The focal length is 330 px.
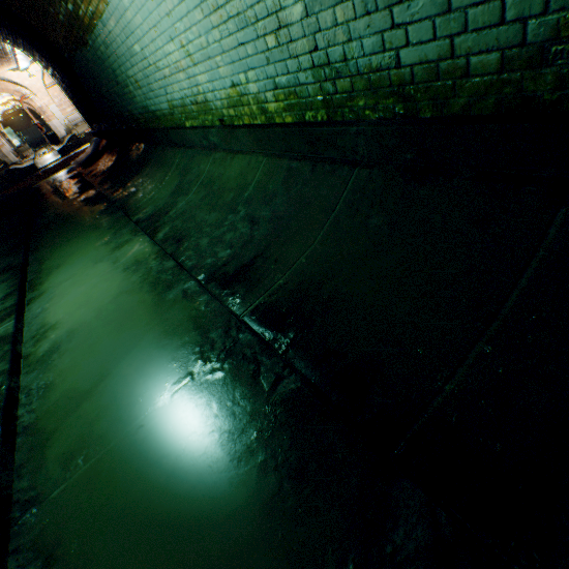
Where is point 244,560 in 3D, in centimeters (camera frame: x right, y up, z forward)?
(-15, -107, 128)

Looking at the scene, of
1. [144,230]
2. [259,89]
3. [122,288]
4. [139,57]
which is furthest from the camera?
[139,57]

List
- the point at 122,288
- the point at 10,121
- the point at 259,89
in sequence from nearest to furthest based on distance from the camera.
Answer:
the point at 259,89, the point at 122,288, the point at 10,121

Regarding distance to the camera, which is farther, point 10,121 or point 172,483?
point 10,121

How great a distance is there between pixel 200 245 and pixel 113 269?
1453 mm

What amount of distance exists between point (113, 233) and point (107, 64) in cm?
344

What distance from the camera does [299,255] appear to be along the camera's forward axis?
7.65 ft

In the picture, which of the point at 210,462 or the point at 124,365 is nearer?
the point at 210,462

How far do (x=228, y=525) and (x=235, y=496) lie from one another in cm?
11

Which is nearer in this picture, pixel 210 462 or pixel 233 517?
pixel 233 517

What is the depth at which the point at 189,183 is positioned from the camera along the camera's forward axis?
4426 mm

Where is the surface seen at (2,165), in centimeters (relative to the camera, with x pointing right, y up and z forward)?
(-1902, 810, 2304)

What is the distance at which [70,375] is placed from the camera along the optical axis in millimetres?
2687

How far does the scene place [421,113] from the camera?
1.89 metres

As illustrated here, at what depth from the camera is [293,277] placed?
2214 mm

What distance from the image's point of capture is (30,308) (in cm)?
406

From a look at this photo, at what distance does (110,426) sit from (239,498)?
109 cm

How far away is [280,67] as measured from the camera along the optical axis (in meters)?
2.57

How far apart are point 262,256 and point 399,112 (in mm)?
1328

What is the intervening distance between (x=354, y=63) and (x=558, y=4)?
1.07 m

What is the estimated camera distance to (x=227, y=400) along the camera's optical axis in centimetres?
188

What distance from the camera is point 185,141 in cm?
513

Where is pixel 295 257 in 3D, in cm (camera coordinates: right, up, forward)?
(8, 20, 234)
